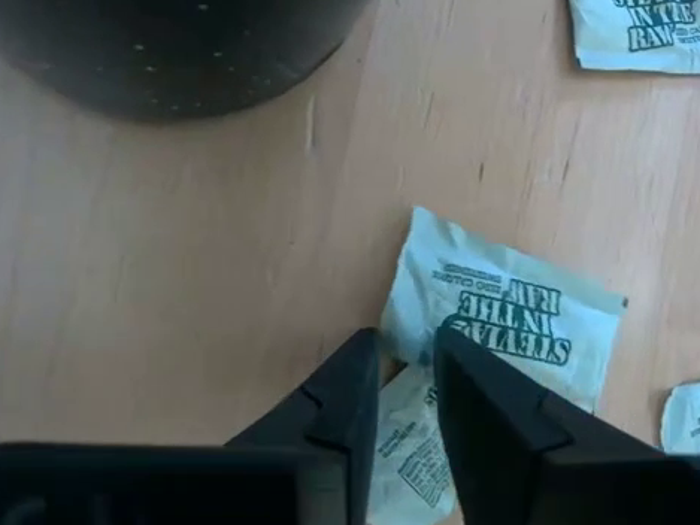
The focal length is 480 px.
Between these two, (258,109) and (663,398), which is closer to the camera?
(258,109)

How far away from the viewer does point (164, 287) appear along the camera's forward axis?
0.095 metres

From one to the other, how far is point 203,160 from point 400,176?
4.3 cm

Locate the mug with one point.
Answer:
(155, 46)

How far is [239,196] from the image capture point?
100mm

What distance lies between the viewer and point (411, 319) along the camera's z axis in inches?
4.34

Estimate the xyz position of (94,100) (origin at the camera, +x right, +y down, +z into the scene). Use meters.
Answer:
(-0.046, -0.029, 0.086)

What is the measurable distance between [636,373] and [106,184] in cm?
13.8

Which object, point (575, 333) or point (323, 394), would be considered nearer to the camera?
point (323, 394)

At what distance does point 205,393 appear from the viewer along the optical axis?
0.318ft

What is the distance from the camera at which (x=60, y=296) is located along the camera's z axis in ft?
0.293

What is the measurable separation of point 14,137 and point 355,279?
71mm

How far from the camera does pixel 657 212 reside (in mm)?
133

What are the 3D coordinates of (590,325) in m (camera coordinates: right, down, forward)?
(0.063, 0.017, 0.126)

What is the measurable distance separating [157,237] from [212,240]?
11mm

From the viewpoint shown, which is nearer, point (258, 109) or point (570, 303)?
point (258, 109)

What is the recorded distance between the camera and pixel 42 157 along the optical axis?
8.9cm

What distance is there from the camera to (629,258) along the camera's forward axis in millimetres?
130
